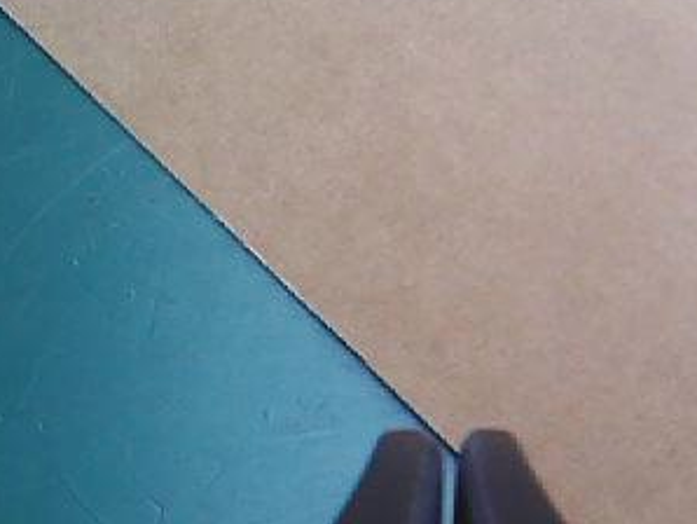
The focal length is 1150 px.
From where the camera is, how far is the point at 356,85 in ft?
0.783

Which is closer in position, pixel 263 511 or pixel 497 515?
pixel 497 515

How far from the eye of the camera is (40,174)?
0.261m

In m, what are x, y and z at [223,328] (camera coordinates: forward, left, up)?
(0.244, 0.026, -0.014)

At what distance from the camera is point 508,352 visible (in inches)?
8.40

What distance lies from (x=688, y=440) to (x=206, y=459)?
0.307 feet

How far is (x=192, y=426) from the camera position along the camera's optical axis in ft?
0.775

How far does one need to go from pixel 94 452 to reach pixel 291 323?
0.151 ft

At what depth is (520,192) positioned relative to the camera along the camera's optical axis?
22.1 centimetres

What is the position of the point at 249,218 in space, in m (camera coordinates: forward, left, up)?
(0.242, 0.021, 0.009)

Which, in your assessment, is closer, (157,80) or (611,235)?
(611,235)

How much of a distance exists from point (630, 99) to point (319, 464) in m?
0.094

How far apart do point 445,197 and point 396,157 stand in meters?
0.014

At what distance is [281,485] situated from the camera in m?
0.230

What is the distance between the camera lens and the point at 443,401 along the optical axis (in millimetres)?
216

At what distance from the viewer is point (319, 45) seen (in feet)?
0.800

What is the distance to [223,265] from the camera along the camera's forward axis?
0.249 meters

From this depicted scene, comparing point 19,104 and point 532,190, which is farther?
point 19,104

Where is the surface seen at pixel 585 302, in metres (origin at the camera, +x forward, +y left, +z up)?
(0.211, -0.044, -0.008)

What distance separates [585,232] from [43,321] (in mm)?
114

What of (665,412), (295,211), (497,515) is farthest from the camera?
(295,211)

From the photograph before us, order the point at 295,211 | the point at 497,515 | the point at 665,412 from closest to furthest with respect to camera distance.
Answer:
the point at 497,515 → the point at 665,412 → the point at 295,211
